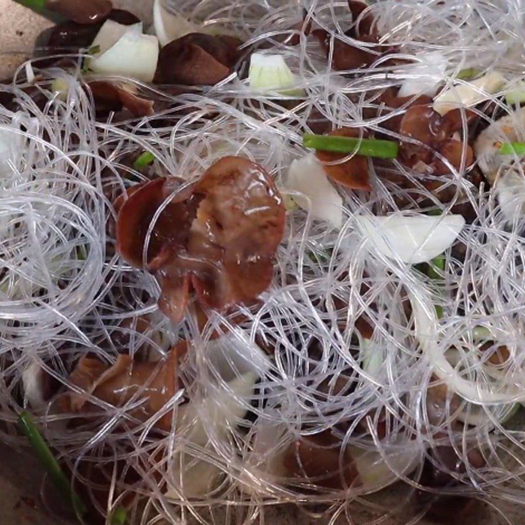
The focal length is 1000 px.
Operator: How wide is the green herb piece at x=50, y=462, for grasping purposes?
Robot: 0.004 meters.
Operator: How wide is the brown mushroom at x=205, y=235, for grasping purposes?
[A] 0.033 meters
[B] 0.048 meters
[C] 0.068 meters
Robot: [B] 0.048 meters
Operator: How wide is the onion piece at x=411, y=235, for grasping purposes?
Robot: 0.015 meters.
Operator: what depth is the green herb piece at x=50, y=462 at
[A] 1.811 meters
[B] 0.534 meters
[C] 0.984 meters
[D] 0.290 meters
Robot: [D] 0.290 meters
